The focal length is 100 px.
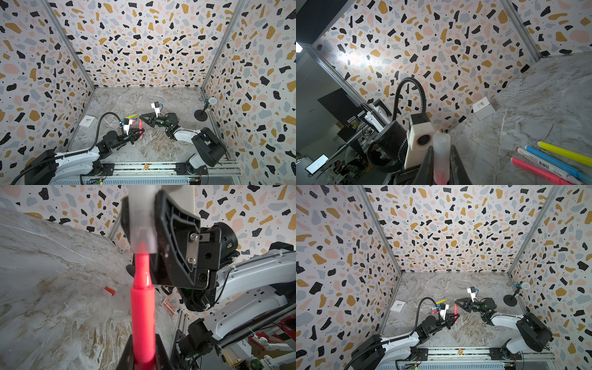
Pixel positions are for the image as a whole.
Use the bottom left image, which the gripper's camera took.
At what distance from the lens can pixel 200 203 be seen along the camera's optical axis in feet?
1.871

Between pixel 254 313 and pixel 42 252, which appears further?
pixel 42 252

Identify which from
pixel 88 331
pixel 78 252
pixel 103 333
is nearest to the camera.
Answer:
pixel 88 331

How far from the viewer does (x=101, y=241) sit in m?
0.644

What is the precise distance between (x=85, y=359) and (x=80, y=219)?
64.9 centimetres

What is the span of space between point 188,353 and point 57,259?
1.784 feet

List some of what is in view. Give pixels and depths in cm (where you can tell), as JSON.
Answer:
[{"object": "red-orange cap", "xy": [110, 291], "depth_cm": 37.7}, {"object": "small red packet", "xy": [168, 306], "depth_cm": 58.3}, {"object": "pale clear cap", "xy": [118, 312]}, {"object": "bright pink pen", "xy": [142, 313], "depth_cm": 6.0}]

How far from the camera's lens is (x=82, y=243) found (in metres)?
0.495

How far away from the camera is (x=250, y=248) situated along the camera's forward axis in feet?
1.708

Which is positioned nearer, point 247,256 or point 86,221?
point 247,256

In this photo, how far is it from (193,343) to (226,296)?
21.4 centimetres

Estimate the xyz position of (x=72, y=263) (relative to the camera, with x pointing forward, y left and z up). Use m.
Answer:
(0.369, 0.262, 0.057)

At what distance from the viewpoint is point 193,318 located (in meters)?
0.685

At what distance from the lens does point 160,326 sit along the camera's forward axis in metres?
0.445

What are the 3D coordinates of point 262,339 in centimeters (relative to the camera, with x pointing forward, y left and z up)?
(80.5, -90.1, -42.2)

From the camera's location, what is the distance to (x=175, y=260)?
0.074m

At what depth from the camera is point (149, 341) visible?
65 mm

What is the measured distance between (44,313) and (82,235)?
449 millimetres
